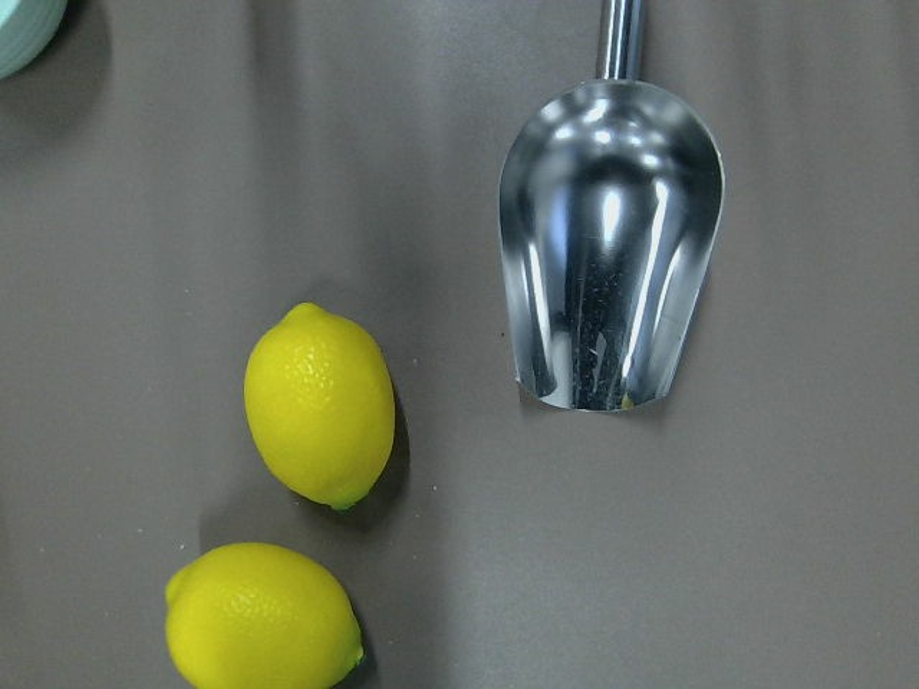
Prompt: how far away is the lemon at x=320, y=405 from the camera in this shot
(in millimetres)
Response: It's 275 mm away.

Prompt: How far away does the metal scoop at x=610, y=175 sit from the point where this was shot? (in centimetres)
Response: The metal scoop at x=610, y=175 sits about 28.7 cm away.

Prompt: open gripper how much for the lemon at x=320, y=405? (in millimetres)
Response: I'd say 70 mm.

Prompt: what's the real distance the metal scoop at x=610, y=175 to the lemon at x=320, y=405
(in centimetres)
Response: Approximately 15.8 cm.

